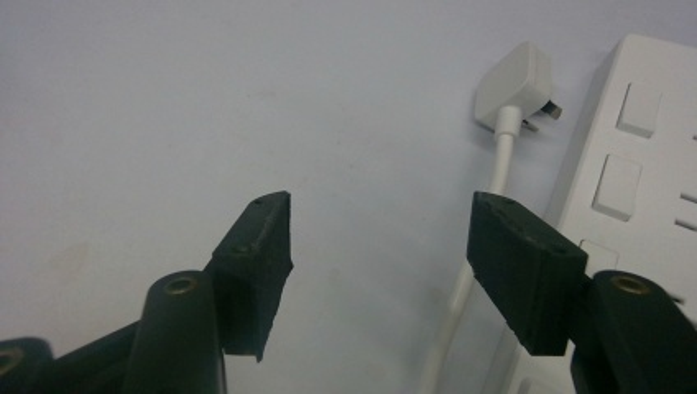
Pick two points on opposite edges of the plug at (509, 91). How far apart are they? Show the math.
True span ≈ 3.7 cm
Opposite edges: (476, 99), (551, 82)
Span in the image = sqrt((551 - 476)^2 + (99 - 82)^2) = 77 px
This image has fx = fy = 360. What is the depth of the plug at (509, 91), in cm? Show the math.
Distance from the camera = focal length * true span / span in the image = 360 * 3.7 / 77 = 17.3 cm
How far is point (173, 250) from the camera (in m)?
0.183
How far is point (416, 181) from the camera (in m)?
0.187
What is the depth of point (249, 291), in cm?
6.9
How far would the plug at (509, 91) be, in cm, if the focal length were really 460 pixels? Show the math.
Distance from the camera = focal length * true span / span in the image = 460 * 3.7 / 77 = 22.1 cm
